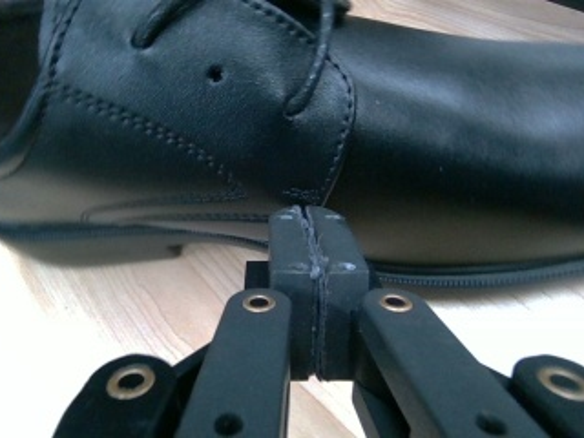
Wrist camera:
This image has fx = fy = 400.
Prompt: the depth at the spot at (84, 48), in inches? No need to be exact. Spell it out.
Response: four inches

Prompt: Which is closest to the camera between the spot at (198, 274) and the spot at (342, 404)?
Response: the spot at (342, 404)

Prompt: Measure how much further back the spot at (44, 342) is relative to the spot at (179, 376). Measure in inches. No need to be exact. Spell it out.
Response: four inches

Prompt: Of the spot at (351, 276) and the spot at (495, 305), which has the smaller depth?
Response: the spot at (351, 276)

